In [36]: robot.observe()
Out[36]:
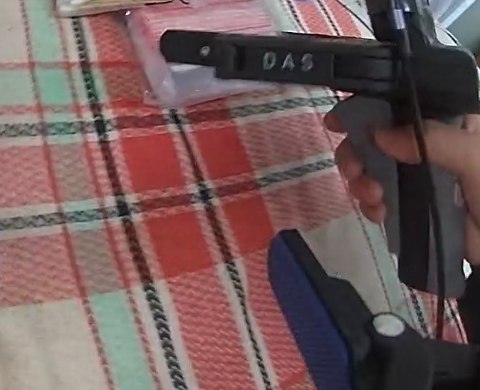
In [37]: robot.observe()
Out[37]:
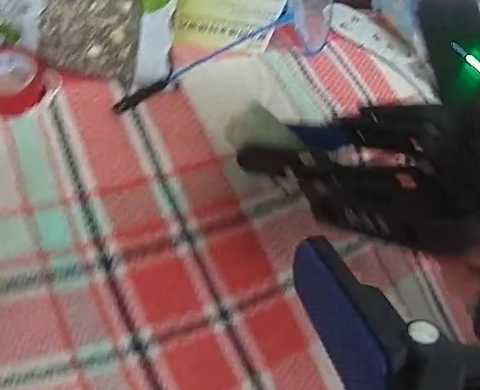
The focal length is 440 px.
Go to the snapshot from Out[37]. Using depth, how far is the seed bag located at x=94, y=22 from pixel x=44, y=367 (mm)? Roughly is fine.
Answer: 195 mm
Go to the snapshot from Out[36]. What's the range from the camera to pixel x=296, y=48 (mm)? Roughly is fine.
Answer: 176 mm
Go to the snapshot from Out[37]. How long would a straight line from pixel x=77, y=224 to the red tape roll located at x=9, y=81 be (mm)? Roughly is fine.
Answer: 96 mm
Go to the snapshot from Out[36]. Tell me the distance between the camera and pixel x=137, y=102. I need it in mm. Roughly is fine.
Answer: 247 mm
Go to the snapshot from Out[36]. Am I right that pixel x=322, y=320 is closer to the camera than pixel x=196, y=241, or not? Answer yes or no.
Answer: yes
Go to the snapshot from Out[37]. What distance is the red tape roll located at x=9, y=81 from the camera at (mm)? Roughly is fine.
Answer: 226 mm
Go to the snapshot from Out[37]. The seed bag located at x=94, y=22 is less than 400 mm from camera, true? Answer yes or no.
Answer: yes
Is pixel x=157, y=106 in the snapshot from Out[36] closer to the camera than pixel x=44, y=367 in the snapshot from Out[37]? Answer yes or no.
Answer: no
